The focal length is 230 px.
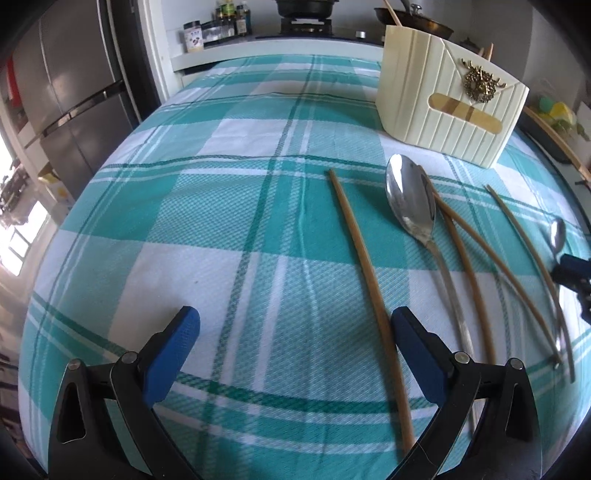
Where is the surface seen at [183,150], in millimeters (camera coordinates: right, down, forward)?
(-114, -97, 201)

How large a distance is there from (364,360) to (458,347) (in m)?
0.059

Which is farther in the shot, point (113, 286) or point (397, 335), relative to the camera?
point (113, 286)

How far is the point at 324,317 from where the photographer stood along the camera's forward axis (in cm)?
11.0

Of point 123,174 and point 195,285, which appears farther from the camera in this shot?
point 123,174

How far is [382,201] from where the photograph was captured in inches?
6.08

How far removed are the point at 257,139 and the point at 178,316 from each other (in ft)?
0.571

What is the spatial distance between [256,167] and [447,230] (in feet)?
0.512

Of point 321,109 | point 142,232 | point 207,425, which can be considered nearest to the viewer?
point 207,425

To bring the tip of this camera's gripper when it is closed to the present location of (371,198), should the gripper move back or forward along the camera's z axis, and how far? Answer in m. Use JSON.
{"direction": "forward", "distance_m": 0.026}

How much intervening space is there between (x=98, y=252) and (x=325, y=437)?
19.9 cm

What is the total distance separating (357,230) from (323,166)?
6.8cm

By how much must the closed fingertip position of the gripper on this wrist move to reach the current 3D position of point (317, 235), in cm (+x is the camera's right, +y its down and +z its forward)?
(1.5, -4.0, 0.8)

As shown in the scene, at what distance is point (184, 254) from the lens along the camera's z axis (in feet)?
0.432

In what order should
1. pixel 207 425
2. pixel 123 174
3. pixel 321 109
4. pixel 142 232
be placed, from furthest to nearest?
pixel 321 109 > pixel 123 174 > pixel 142 232 > pixel 207 425

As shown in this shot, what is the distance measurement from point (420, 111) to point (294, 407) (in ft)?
0.820

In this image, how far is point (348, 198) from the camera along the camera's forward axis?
6.15 inches

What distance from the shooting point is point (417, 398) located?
0.083 meters

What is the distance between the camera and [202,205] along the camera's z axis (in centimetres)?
15.5

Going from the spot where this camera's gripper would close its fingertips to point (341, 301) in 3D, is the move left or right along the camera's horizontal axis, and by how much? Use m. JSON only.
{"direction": "right", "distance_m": 0.025}

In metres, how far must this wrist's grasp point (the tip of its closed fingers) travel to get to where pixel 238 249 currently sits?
0.046

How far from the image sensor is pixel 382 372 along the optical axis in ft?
0.305

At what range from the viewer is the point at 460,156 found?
7.50 inches

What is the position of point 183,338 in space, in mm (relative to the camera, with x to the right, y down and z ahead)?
(-50, 42, 89)

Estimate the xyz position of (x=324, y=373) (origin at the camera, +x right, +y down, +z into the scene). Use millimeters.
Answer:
(15, 61, 95)

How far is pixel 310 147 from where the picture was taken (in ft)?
0.633
